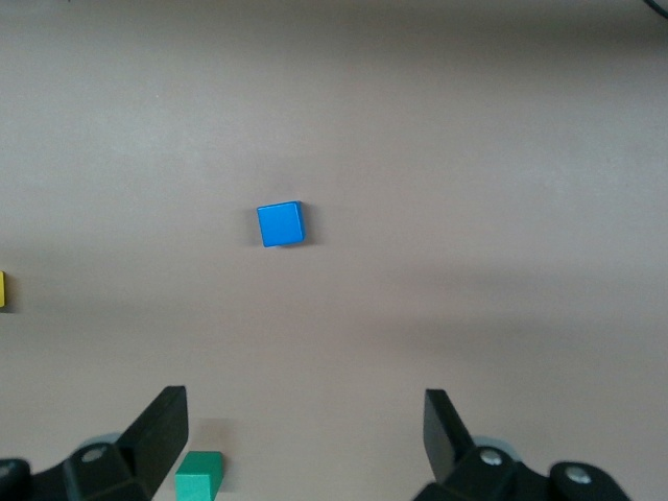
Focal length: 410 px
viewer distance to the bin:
not in this picture
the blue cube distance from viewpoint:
493 millimeters
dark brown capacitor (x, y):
not in view
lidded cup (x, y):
no lidded cup in view
